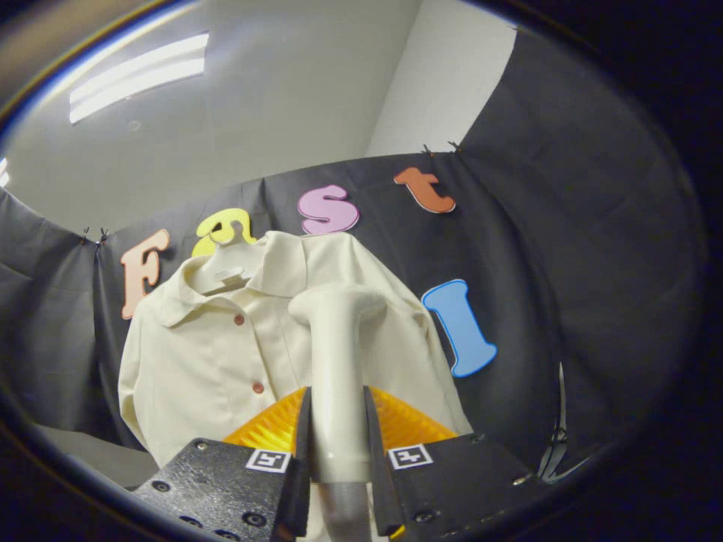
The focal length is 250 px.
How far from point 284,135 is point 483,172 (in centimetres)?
172.9

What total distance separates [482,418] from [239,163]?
2.572m

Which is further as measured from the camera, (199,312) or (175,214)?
(175,214)

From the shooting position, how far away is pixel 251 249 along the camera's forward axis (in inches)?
14.00

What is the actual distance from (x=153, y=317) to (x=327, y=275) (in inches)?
10.84

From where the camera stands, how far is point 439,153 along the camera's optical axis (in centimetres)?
108.0

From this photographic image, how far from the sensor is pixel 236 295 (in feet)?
0.919

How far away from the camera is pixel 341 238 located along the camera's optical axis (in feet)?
1.267

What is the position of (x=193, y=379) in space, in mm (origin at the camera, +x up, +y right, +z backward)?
(-150, -201, -219)

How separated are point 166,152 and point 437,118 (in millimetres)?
2079

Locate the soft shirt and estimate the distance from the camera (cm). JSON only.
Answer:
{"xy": [207, 361], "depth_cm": 23.6}

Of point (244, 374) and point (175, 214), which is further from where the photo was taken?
point (175, 214)

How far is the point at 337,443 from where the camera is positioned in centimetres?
8.9

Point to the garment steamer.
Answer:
[335,361]

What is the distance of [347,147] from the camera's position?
2.227m

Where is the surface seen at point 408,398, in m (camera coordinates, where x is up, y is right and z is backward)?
(-0.161, 0.056, -0.237)

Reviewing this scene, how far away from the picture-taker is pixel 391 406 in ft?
0.369

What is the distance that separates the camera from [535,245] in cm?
73.9

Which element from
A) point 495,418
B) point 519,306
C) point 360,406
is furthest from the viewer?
point 519,306
